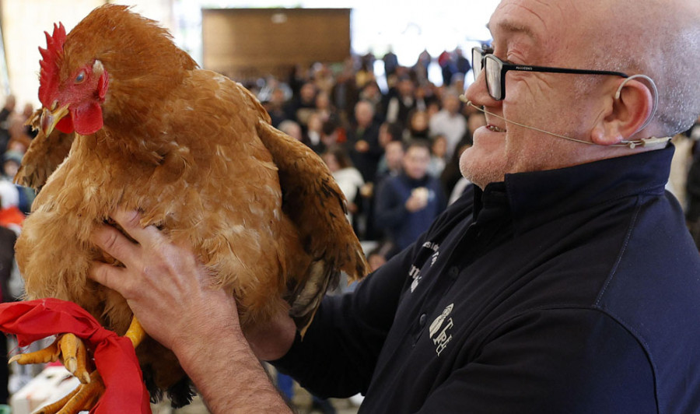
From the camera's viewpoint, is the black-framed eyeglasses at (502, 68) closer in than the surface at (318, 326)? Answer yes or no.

Yes.

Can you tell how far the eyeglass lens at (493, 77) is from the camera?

0.79 m.

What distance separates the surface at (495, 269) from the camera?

0.75 m.

